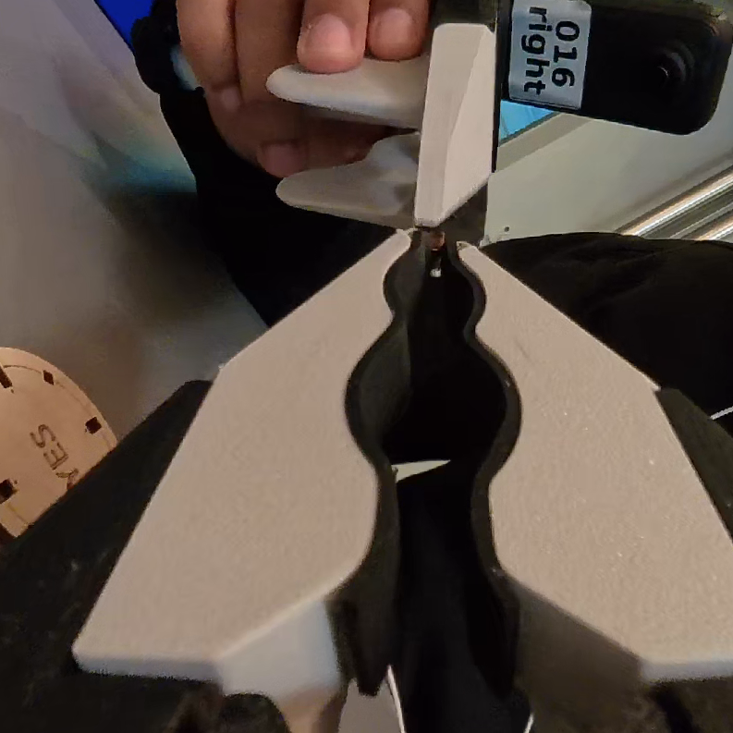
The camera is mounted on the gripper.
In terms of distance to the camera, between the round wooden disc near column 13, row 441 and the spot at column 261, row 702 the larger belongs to the round wooden disc near column 13, row 441.
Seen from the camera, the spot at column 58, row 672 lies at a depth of 2.7 inches.
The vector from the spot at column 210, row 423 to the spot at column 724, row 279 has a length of 14.0 inches.
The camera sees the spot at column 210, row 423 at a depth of 3.7 inches.
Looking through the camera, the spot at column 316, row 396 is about 3.8 inches away.
